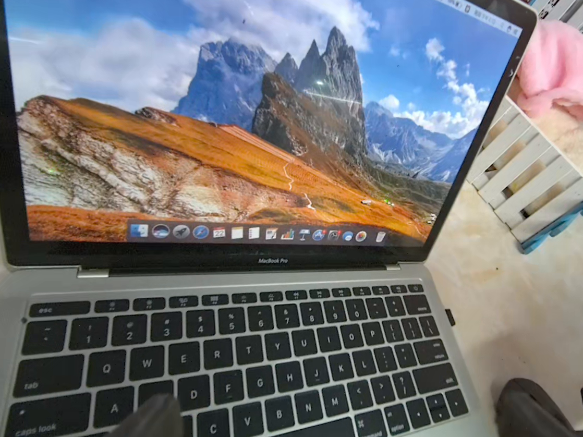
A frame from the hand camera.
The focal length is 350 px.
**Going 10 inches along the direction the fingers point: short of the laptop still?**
nope

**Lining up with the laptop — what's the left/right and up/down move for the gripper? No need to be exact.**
left 2 inches, then up 3 inches

